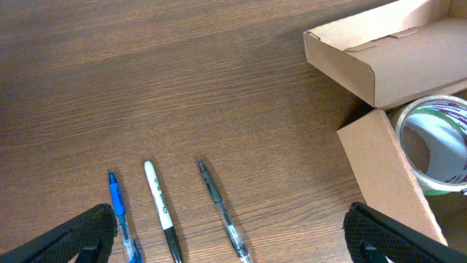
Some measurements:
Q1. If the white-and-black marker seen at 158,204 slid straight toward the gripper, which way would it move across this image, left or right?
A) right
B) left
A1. A

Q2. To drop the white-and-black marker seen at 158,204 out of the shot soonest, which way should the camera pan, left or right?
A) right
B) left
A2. A

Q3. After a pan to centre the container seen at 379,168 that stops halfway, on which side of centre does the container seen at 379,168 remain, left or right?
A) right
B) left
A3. A

